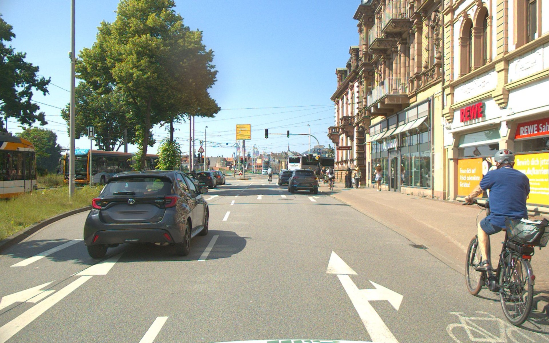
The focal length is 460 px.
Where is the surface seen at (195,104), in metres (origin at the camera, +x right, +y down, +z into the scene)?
(-5.21, -3.85, 28.93)

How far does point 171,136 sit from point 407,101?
21671mm

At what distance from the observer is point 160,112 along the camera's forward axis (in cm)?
3130

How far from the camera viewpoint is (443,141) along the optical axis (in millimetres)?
21746

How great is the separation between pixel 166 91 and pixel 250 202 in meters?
11.1

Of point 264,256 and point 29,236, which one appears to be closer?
point 264,256

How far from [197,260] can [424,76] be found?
2035cm

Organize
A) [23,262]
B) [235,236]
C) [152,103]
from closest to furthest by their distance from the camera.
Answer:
1. [23,262]
2. [235,236]
3. [152,103]

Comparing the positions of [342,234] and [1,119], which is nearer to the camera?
[342,234]

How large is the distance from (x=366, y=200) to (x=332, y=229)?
10508 millimetres

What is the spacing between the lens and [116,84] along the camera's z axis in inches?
1154

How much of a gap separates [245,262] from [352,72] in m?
38.1

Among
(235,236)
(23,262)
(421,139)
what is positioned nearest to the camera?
(23,262)

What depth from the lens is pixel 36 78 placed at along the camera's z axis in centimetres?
5552

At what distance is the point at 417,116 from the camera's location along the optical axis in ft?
81.8

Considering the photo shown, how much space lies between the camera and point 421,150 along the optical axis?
24.8m

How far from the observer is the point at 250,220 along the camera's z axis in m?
13.6

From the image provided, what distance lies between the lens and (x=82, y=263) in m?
7.51

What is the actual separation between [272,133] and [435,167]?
3697 cm

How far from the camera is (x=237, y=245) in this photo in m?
9.30

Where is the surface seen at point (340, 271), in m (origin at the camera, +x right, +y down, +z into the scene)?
(0.93, 1.50, 7.07)

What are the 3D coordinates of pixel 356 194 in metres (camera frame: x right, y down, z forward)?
(4.48, 1.44, 26.69)

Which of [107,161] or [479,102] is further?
[107,161]
